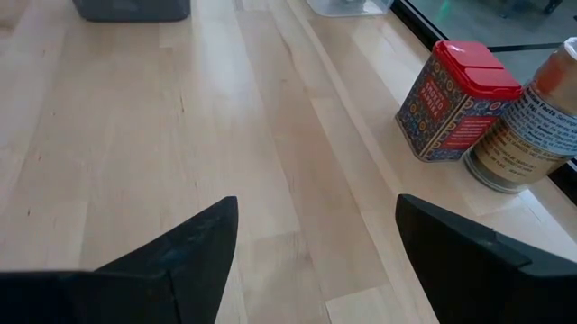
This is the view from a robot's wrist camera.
Question: Would nudging the camera leftward bring the red tin located at (455, 99) closer to the middle of the view?
Answer: no

Question: Which of the gripper's sides, right or left, faces away from the jar from the wrist camera's view?
Answer: left

Question: Is the horizontal gap from the red tin located at (455, 99) to the left edge bigger than half the image width?
Answer: yes

Question: Which image half, left or right, should the arm drop a lid in so it is on the other side from the jar?
Answer: left

